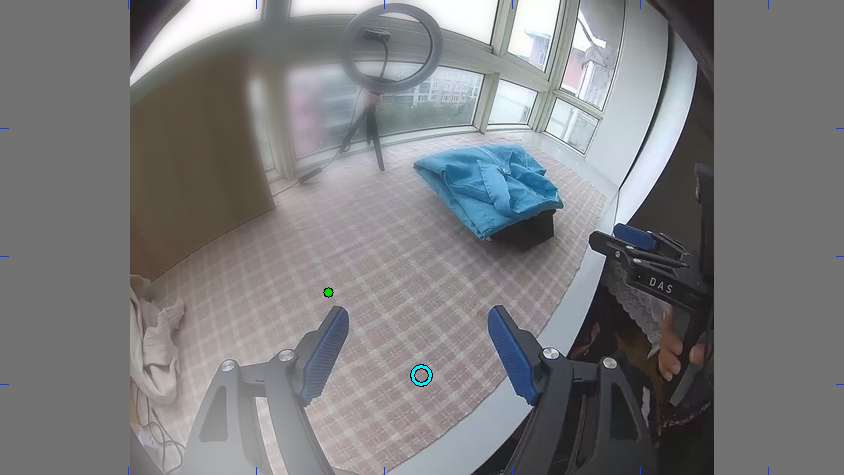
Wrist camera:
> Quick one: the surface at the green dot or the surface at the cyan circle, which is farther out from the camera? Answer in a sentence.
The surface at the green dot, it's more distant.
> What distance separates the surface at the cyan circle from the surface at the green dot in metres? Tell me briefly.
Roughly 0.191 meters in a straight line.
